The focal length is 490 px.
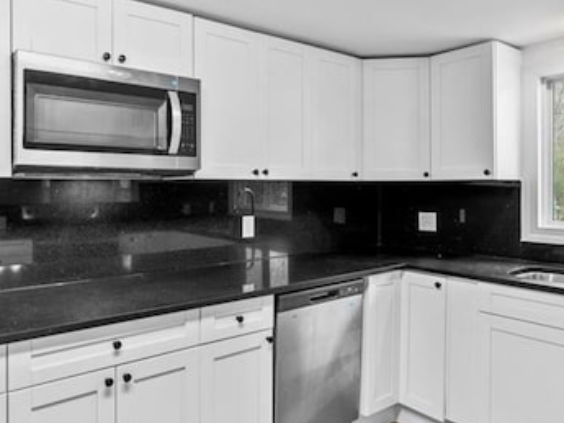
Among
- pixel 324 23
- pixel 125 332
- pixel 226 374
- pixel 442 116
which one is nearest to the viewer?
pixel 125 332

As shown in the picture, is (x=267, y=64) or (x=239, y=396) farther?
(x=267, y=64)

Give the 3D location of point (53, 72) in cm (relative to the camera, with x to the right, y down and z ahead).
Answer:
(-89, -54, 183)

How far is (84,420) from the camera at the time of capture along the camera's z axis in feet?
5.38

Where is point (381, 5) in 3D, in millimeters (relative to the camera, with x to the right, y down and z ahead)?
(461, -969, 2340)

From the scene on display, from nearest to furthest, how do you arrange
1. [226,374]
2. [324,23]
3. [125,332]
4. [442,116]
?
[125,332], [226,374], [324,23], [442,116]

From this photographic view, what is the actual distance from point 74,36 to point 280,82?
115 centimetres

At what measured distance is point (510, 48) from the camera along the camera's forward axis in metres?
2.97

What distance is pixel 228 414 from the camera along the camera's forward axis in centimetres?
207

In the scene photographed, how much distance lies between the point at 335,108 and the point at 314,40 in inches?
17.1

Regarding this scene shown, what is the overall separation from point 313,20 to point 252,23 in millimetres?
312

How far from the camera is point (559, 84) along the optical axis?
302 centimetres

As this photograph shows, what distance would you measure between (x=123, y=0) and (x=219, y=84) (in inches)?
23.1

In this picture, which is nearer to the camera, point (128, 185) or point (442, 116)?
point (128, 185)

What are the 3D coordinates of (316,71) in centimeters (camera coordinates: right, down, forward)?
(20, -84, 293)

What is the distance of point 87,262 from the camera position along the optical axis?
89.4 inches

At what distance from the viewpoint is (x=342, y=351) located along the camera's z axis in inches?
101

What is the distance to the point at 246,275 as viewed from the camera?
8.29ft

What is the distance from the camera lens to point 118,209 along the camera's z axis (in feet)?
7.76

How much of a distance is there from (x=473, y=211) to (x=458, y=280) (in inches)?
30.6

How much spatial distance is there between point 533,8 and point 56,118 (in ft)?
7.25

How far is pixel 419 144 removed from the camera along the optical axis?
319 centimetres

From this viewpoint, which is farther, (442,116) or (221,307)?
(442,116)
